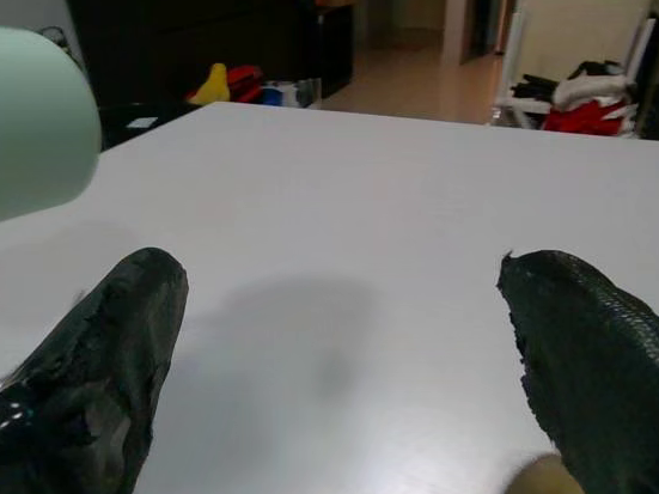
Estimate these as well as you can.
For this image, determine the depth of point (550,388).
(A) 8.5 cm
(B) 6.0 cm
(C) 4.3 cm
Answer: (A)
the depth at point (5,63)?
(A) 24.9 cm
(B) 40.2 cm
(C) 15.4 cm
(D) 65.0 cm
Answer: (C)
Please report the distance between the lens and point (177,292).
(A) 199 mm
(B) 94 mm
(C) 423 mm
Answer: (B)
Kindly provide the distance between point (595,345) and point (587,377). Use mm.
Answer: 5 mm
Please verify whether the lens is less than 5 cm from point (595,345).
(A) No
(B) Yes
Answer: (A)
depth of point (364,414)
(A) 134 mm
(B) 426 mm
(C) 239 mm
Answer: (C)
